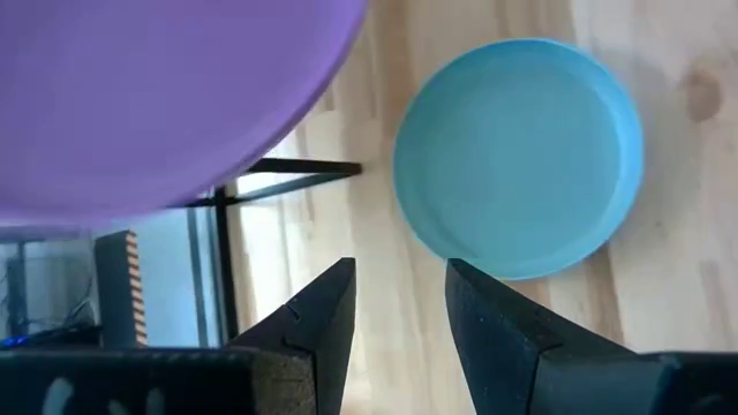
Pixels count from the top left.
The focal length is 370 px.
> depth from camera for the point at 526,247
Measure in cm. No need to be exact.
29 cm
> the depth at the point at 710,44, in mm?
239 mm
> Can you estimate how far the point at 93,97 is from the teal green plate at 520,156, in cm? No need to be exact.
27 cm
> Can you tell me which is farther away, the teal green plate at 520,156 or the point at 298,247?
the point at 298,247
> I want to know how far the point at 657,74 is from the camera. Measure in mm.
253 mm
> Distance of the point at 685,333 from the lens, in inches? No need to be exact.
10 in
